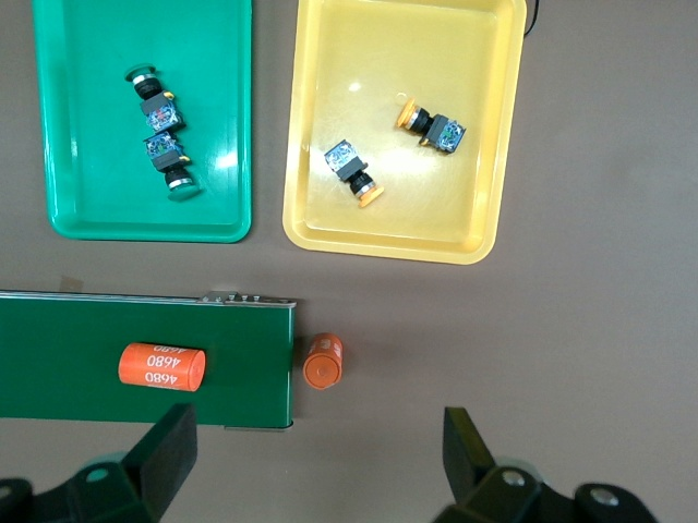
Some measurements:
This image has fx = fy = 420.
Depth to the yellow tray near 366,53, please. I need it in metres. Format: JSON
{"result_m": 0.519}
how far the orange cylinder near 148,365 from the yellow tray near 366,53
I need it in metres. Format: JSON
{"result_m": 0.452}
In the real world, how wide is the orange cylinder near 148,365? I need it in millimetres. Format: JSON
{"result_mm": 46}
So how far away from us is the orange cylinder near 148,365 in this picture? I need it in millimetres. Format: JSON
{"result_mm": 475}
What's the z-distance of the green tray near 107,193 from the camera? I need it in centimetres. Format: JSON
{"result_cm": 54.0}
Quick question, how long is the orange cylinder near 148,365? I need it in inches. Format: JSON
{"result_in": 3.7}
